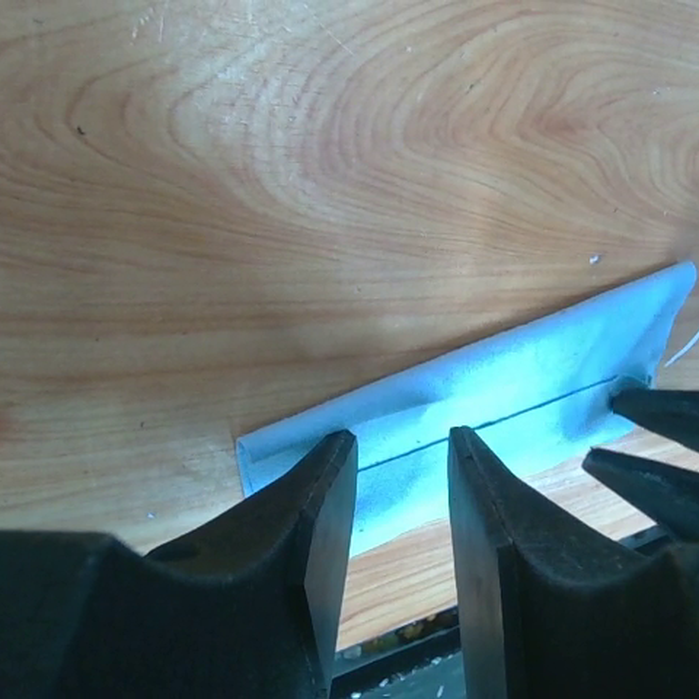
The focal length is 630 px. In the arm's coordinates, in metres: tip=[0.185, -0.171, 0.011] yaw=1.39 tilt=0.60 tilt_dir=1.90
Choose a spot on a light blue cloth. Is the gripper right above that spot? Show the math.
Light blue cloth: at (526, 385)
Spot straight below the gripper: (387, 419)
Offset right in the image ≈ 0.044 m
Offset up in the image ≈ -0.005 m, after correcting for the viewing angle (in raw pixels, the point is above the landing spot)
Image right, in the arm's axes = (cos(yaw), sin(yaw)) = (cos(1.39), sin(1.39)) = (0.180, 0.984)
Image up, in the arm's axes = (-sin(yaw), cos(yaw)) = (-0.984, 0.180)
Move = offset right × image right + offset up × image up = 0.044 × (0.180, 0.984) + (-0.005) × (-0.984, 0.180) = (0.013, 0.042) m
New position = tip + move = (0.185, -0.171) + (0.013, 0.042) = (0.198, -0.129) m
Length of the move = √(0.013² + 0.042²) = 0.044 m
Lined up (within 0.02 m)? 0.044 ≥ 0.02, so no
